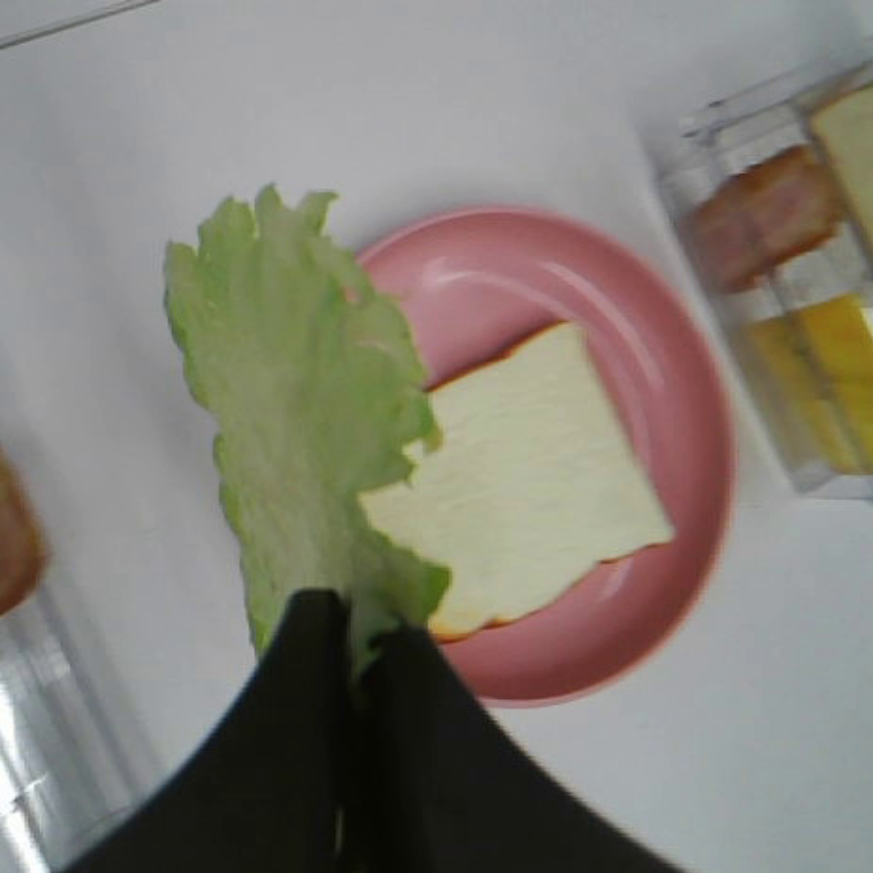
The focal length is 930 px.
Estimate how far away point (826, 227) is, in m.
0.38
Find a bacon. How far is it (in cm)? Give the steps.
Location: (775, 208)
Edge pixels: (738, 175), (788, 258)
Span in the image = sqrt((788 - 738)^2 + (258 - 175)^2) = 97 px
Actual span: about 4.2 cm
Distance = focal length * actual span / span in the image = 930 * 4.2 / 97 = 40.3 cm
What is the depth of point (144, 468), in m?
0.38
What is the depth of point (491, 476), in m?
0.39
